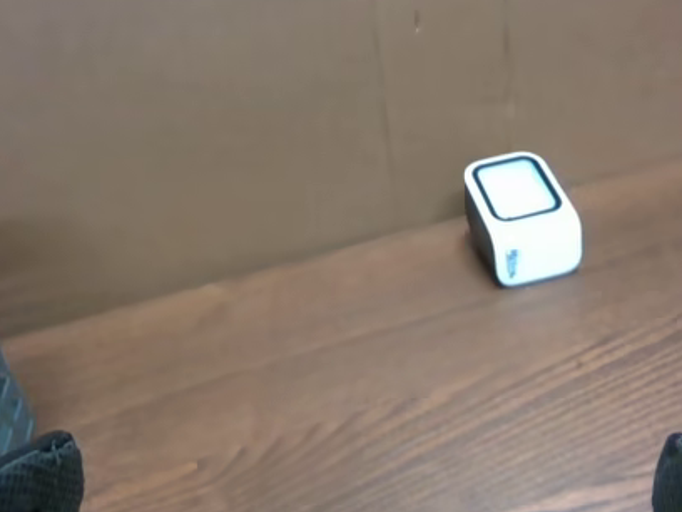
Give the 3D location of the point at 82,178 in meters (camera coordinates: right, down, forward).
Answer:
(-0.271, -0.081, 0.580)

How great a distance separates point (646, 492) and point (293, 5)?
50.7 cm

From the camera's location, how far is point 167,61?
1.770ft

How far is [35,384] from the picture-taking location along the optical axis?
0.555 metres

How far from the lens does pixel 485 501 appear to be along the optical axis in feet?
1.192

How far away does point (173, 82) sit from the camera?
55.1 centimetres

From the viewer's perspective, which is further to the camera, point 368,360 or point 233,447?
point 368,360

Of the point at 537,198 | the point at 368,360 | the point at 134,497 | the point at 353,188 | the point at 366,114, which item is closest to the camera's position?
the point at 134,497

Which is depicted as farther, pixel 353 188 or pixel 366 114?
pixel 353 188

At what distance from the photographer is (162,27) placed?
52.5cm

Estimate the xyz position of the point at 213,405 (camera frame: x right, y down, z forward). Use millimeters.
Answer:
(-114, 133, 484)

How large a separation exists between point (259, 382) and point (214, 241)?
0.207 m

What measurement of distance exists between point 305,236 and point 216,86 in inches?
7.76

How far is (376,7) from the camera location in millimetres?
549

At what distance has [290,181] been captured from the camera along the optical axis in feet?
2.040

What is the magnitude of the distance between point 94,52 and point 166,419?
0.348 meters

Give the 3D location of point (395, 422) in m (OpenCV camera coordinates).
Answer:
(0.044, 0.134, 0.433)

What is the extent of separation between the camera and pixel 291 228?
25.59 inches

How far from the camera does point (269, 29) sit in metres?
0.542

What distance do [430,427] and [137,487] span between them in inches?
9.25

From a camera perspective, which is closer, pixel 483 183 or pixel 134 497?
pixel 134 497

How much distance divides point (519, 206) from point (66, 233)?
1.590ft

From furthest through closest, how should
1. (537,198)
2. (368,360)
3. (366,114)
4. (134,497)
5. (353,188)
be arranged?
(353,188) → (366,114) → (537,198) → (368,360) → (134,497)
